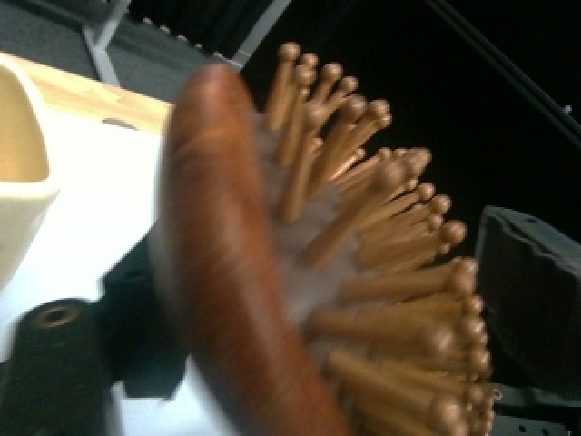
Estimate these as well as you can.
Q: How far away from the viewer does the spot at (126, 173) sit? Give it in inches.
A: around 13.6 inches
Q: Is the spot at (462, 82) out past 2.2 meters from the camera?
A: no
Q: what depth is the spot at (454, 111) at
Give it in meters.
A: around 1.083 meters
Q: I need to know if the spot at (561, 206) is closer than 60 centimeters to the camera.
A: no
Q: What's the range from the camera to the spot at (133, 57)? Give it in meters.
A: around 1.795 meters
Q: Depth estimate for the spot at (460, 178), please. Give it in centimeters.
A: around 106.7 centimeters
